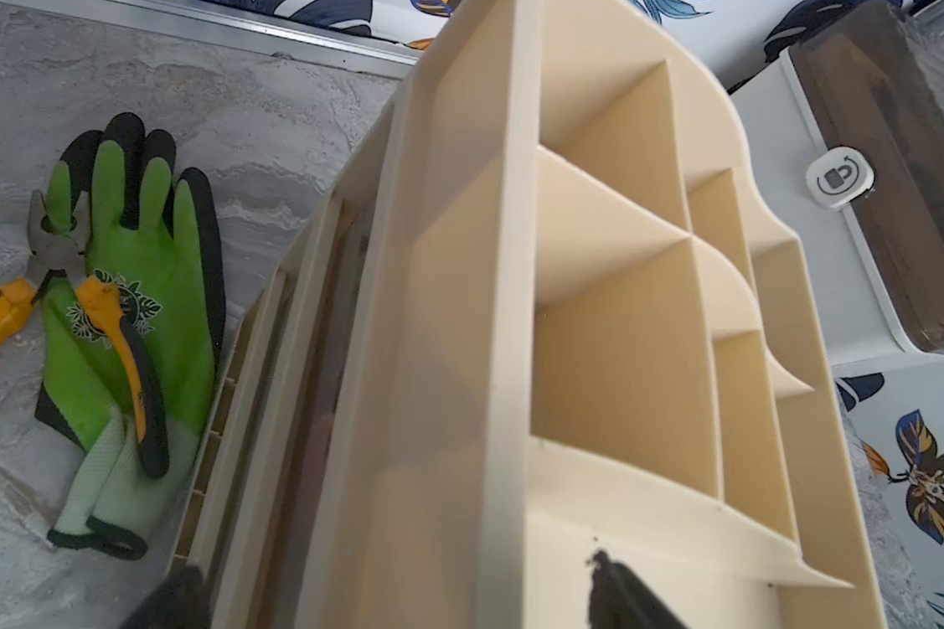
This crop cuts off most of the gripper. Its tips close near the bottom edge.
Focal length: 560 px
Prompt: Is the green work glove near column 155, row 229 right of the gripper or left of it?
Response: left

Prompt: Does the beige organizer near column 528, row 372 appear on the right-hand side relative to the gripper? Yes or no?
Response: yes

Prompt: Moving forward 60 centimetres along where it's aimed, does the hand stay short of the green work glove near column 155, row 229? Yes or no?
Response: no

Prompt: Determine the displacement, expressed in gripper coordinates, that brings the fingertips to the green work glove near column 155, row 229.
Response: left by 14.9 centimetres, then down by 4.0 centimetres, then forward by 25.5 centimetres

